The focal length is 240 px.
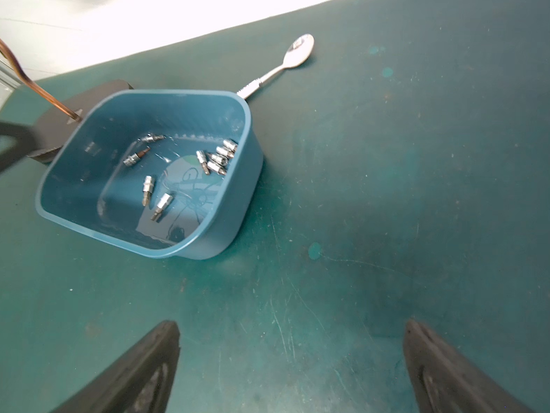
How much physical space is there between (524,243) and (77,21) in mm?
712

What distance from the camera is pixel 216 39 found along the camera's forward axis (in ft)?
1.418

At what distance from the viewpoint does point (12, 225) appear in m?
0.372

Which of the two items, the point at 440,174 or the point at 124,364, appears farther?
the point at 440,174

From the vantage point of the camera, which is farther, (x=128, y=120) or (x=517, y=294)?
(x=128, y=120)

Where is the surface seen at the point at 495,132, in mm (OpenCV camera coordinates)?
(214, -67, 218)

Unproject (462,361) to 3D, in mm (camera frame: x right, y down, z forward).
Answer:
(58, 44, 70)

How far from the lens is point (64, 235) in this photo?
0.332m

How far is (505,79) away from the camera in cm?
23.7

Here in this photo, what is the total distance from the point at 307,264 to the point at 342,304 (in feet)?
0.143

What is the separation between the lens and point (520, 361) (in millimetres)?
154

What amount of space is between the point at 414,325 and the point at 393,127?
0.218m

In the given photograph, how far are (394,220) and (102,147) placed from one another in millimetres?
369

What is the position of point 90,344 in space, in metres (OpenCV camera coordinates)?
(-0.191, 0.134, 0.253)

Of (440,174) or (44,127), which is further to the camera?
(44,127)

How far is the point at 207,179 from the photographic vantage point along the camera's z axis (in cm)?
29.5

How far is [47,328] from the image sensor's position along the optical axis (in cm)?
27.7

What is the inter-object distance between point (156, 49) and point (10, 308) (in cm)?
45.6

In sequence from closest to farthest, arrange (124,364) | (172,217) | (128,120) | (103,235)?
(124,364)
(103,235)
(172,217)
(128,120)

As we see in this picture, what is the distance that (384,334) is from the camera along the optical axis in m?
0.182

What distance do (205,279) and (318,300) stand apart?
0.117 meters

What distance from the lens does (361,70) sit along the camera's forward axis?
299mm

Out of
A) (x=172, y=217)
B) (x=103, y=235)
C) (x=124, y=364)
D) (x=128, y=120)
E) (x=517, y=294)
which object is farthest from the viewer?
(x=128, y=120)
